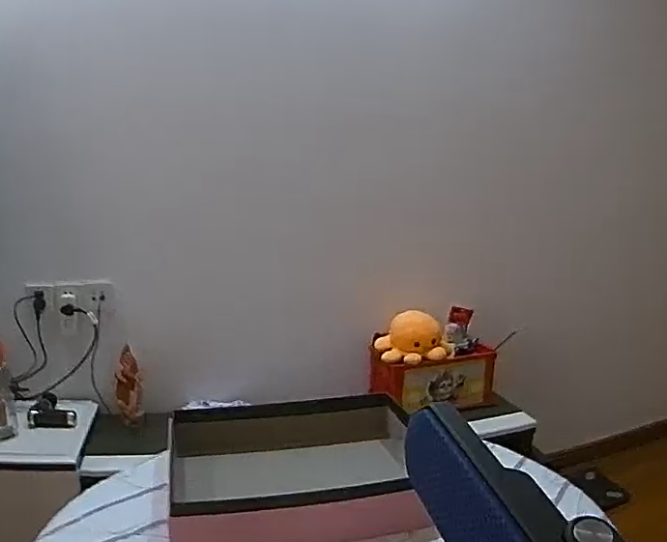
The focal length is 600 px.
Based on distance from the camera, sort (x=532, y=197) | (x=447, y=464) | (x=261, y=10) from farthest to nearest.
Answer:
1. (x=532, y=197)
2. (x=261, y=10)
3. (x=447, y=464)

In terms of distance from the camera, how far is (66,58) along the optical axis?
4.755 ft

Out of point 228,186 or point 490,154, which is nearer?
point 228,186

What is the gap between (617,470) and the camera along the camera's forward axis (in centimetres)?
195.7

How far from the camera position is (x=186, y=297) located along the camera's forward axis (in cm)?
162.0

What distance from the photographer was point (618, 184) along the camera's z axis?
1.961 meters

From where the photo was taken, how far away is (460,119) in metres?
1.770

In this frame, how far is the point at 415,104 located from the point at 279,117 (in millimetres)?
416

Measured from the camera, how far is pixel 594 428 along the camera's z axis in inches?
81.50

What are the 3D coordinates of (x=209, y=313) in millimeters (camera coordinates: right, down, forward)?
(-345, 120, 1642)

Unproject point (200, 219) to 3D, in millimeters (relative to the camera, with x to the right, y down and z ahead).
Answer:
(-363, -141, 1603)

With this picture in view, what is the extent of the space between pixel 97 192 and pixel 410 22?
1.056 meters

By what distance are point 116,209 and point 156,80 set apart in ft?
1.229

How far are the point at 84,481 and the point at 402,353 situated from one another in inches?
34.46

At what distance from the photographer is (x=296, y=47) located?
1613 mm

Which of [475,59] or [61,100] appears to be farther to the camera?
[475,59]

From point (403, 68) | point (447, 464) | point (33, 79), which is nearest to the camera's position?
point (447, 464)

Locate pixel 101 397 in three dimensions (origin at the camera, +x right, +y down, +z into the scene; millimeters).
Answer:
(-648, 372, 1587)

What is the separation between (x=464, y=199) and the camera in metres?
1.802

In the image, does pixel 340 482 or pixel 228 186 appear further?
pixel 228 186

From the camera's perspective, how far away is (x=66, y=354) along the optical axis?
153.9 centimetres

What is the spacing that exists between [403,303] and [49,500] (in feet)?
3.677

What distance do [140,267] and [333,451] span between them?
103.6 centimetres
